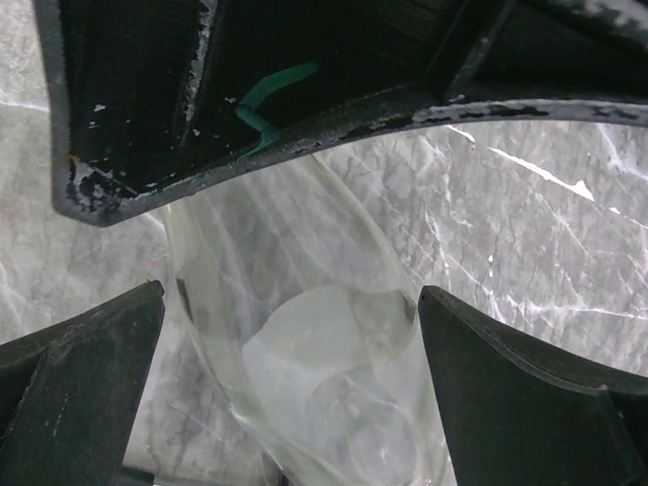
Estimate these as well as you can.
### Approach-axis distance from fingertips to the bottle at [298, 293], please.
approximately 2.5 inches

